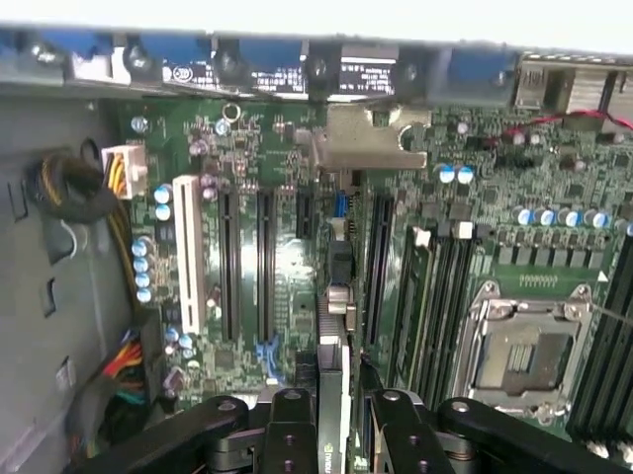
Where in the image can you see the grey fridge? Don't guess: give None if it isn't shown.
None
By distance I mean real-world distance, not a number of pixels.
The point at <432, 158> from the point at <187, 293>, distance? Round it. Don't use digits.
fifteen centimetres
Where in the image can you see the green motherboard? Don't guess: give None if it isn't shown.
<283, 296>
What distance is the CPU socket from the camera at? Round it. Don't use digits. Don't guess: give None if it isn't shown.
twenty-four centimetres
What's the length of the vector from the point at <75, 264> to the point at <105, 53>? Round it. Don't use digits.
twelve centimetres
